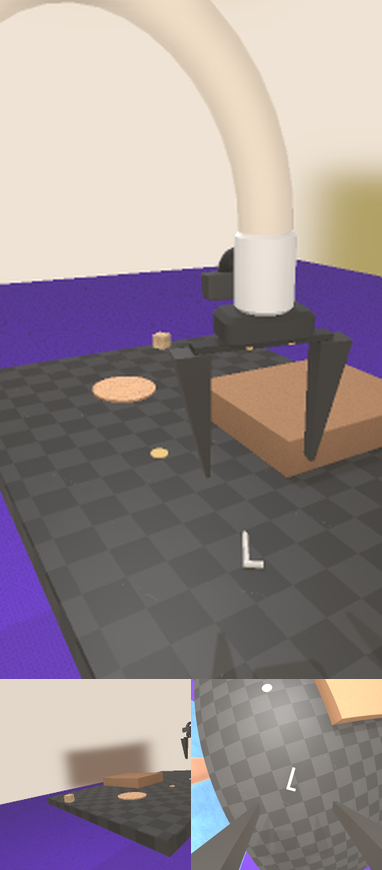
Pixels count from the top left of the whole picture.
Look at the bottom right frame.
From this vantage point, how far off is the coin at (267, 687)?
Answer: around 21.1 centimeters
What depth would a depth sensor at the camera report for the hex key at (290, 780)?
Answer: around 23.6 centimeters
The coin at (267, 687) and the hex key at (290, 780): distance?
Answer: around 20.7 centimeters
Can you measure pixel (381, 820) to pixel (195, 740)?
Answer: around 92.5 centimeters
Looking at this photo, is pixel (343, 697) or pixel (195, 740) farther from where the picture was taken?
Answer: pixel (195, 740)
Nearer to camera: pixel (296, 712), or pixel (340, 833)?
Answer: pixel (296, 712)
